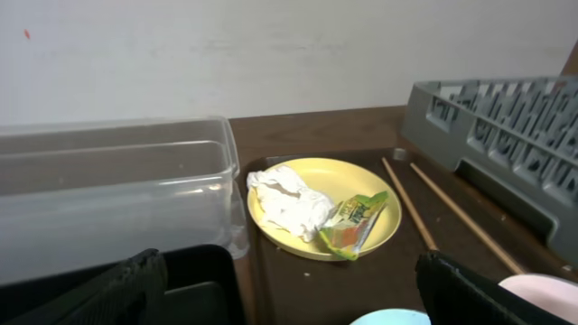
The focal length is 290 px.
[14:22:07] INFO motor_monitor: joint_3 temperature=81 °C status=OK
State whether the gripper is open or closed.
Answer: Open
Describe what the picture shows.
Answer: A robot gripper faces a dark table holding a yellow plate with a crumpled white item and a green packet, along with two thin sticks, a clear plastic bin, a grey slotted rack and parts of other dishes.
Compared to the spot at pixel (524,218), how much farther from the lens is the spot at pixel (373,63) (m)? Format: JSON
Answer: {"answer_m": 0.279}
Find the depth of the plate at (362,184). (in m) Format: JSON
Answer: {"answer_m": 0.405}
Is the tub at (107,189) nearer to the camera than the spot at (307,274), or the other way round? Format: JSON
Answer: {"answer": "spot at (307,274)"}
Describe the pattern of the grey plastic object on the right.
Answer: It has rows of repeated slots or openings.
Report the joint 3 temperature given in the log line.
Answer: The joint 3 temperature is 81 °C.
